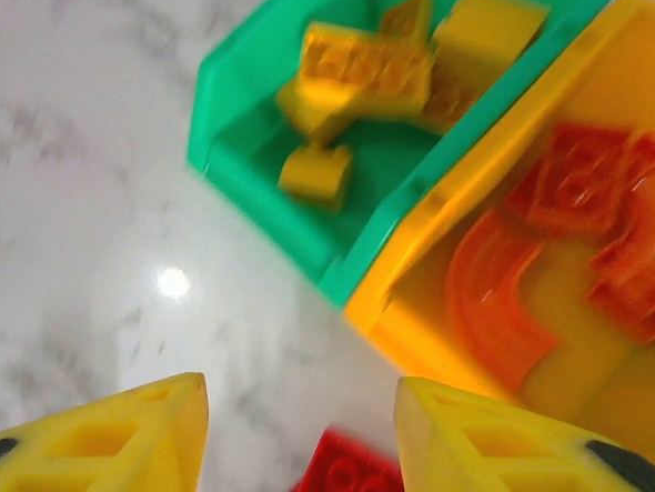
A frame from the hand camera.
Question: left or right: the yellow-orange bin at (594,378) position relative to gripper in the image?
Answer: Right

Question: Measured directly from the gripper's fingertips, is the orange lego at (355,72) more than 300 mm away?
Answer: No

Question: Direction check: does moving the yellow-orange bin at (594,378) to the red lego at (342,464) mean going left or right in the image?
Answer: Left

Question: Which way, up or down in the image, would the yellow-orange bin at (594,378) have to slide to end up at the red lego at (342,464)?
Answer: Down

